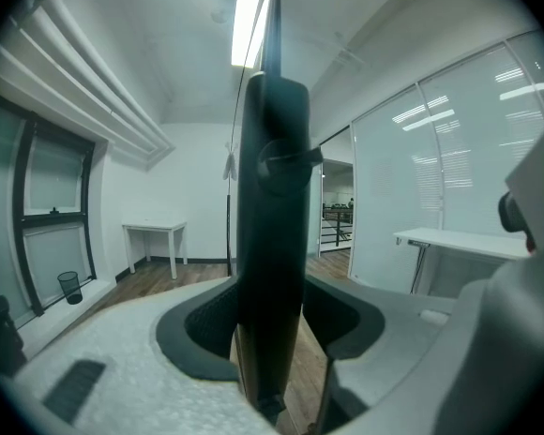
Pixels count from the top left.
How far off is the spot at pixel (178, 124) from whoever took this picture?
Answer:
200.3 cm
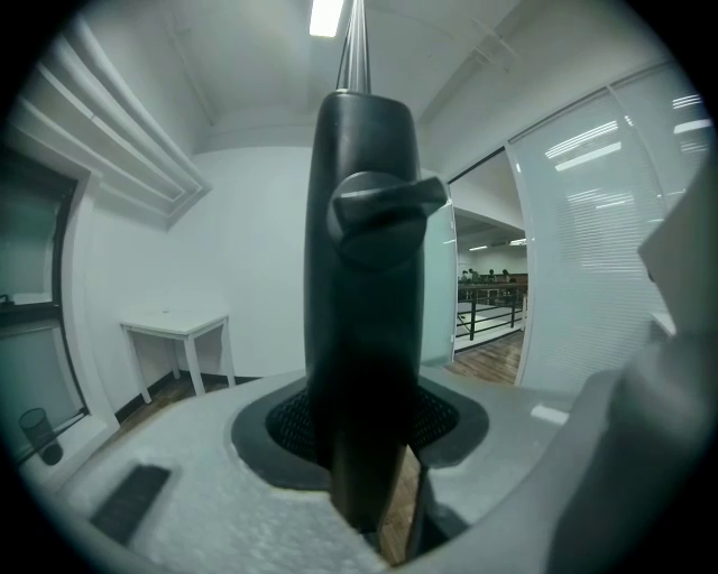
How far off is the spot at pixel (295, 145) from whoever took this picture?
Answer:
146.7 cm
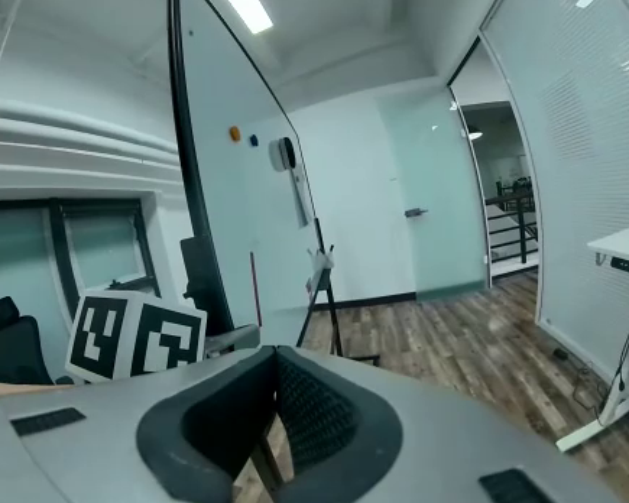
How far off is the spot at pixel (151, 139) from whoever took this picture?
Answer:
127.7 cm
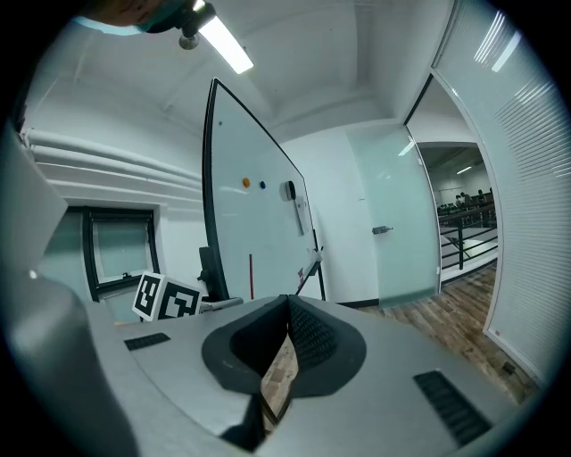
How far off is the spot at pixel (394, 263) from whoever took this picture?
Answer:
136.2 cm
